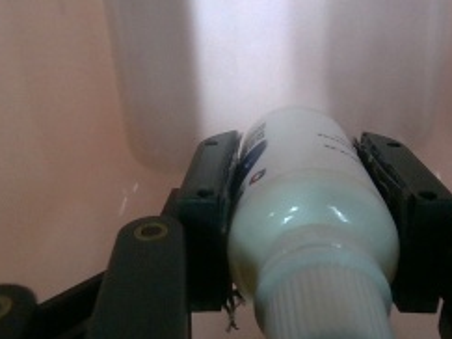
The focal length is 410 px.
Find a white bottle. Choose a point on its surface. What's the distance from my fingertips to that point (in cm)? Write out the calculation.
Where the fingertips would meet: pixel (289, 172), depth ≈ 11.2 cm
White bottle: pixel (311, 237), depth ≈ 6.6 cm
Forward = object depth - fingertip depth = 6.6 - 11.2 = -4.6 cm
Right of the fingertips ≈ 0.0 cm
Down from the fingertips ≈ 0.8 cm
Total distance = sqrt(forward^2 + right^2 + down^2) = sqrt((-4.6)^2 + 0.0^2 + 0.8^2) = 4.7 cm
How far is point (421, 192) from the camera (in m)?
0.076
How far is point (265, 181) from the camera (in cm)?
7.7
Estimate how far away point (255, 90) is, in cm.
18.2
